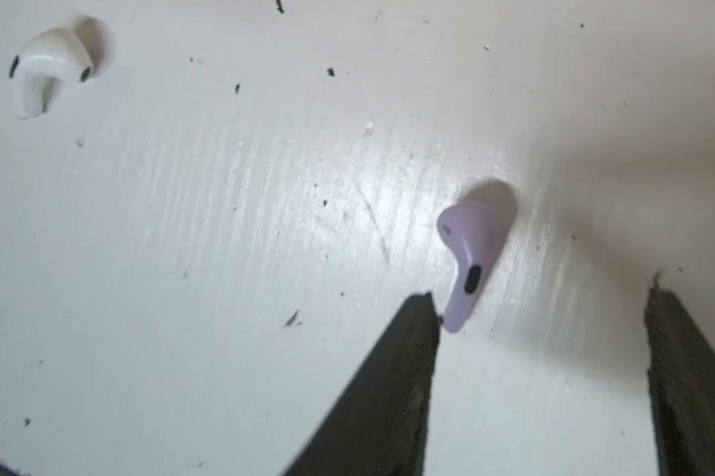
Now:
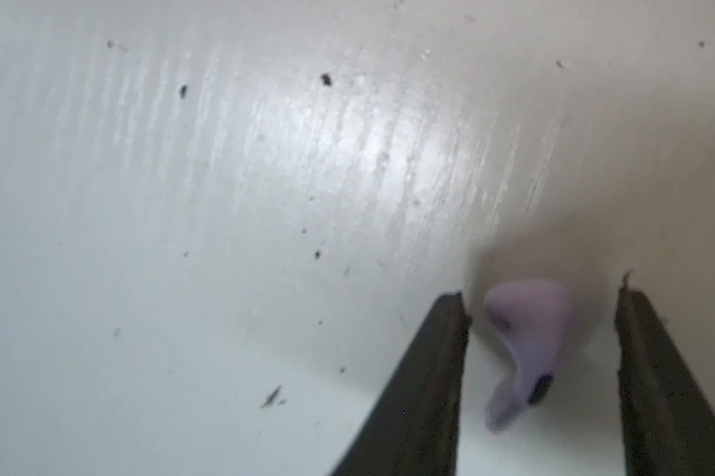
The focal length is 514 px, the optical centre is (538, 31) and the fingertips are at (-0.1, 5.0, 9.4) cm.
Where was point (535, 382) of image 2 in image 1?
[468, 272]
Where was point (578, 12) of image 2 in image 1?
[497, 10]
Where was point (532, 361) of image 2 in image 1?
[466, 256]
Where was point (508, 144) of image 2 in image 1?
[454, 108]
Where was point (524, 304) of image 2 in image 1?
[460, 216]
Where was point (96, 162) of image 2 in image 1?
[179, 144]
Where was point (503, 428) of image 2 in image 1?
[460, 329]
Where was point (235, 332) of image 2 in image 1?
[267, 268]
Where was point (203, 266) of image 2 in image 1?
[246, 218]
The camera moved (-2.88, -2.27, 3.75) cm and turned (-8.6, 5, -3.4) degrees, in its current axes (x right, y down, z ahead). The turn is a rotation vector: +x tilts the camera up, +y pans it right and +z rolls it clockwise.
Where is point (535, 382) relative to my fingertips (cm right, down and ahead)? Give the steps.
In image 1: (468, 272)
Lens distortion: small
Without the rotation = (468, 272) rotated by (8.6, -5, 3.4) degrees = (415, 181)
Shift in y = 181 - 382 = -201 px
Pixels from centre = 181 - 31 = 150 px
Depth = (focal length * move down - pixels from centre * move ahead) / shift = (514 * (-2.27) - 150 * 3.75) / (-201) = (-1166.78 - 562.5) / (-201) = -1729.28 / (-201) = 8.6 cm
Right of the camera: about -0.1 cm
Down from the camera: about 5.5 cm
Offset = (right, down, depth) - fingertips = (-0.1, 5.5, 8.6) - (-0.1, 5.0, 9.4) = (0.0, 0.5, -0.8) cm
Would closing now pinch that exact spot? yes
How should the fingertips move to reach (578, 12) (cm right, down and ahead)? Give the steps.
In image 1: (497, 10)
Lens distortion: small
Without the rotation = (497, 10) rotated by (8.6, -5, 3.4) degrees = (454, -73)
Shift in x = 454 - 578 = -124 px
Pixels from centre = 454 - 538 = -84 px
Depth = (focal length * move right - pixels from centre * move ahead) / shift = (514 * (-2.88) - (-84) * 3.75) / (-124) = (-1480.32 - (-315)) / (-124) = -1165.32 / (-124) = 9.4 cm
Right of the camera = (x - centre x) * depth / focal length = (578 - 538) * 9.4 / 514 = 0.7 cm
Down from the camera = (y - centre y) * depth / focal length = (12 - 31) * 9.4 / 514 = -0.3 cm
Offset = (right, down, depth) - fingertips = (0.7, -0.3, 9.4) - (-0.1, 5.0, 9.4) = (0.8, -5.3, 0.0) cm
Would closing now pinch that exact spot? no
